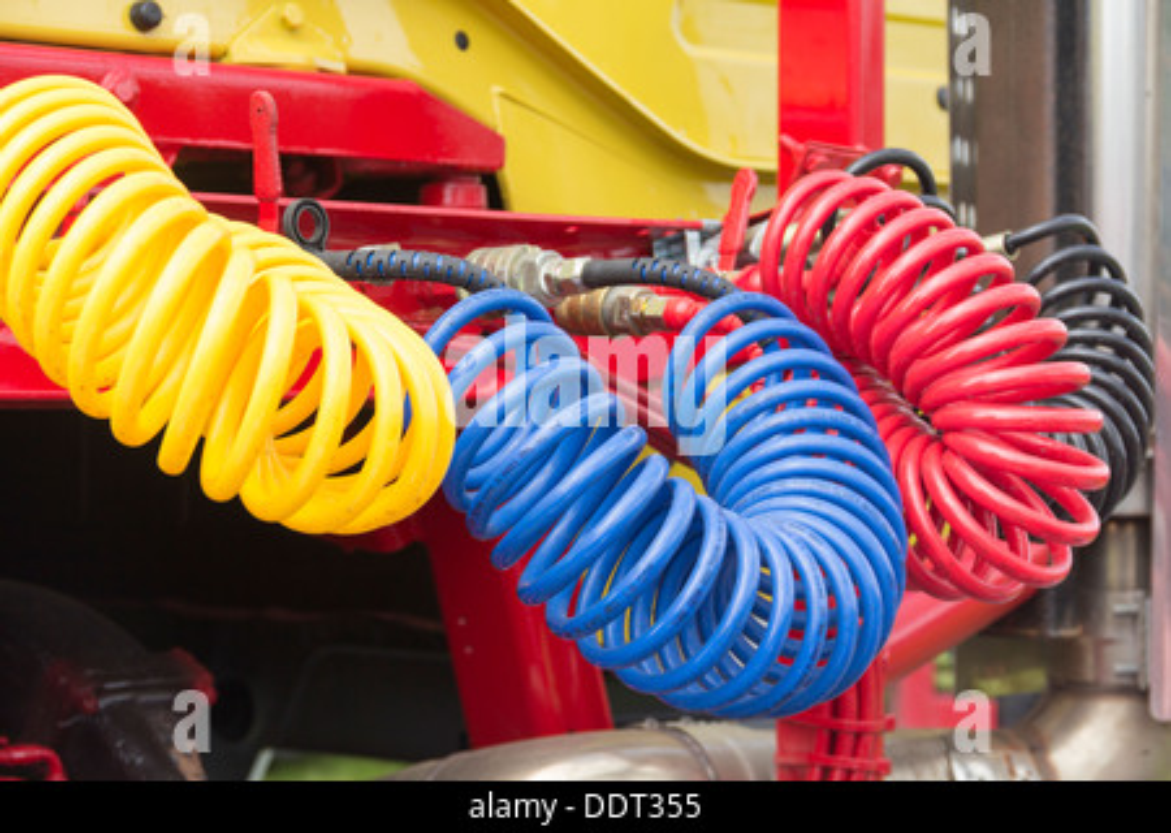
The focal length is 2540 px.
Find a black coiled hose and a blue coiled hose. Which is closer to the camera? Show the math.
Black coiled hose: pixel (1099, 344), depth ≈ 173.6 cm
Blue coiled hose: pixel (672, 545), depth ≈ 137.6 cm
Depths: 137.6 < 173.6
Closer: blue coiled hose
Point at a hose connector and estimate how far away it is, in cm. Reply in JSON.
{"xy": [534, 272], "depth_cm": 163.3}
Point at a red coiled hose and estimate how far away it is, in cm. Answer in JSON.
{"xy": [943, 381], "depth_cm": 160.4}
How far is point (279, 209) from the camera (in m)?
1.58
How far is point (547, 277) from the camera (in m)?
1.63
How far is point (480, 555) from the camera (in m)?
1.96
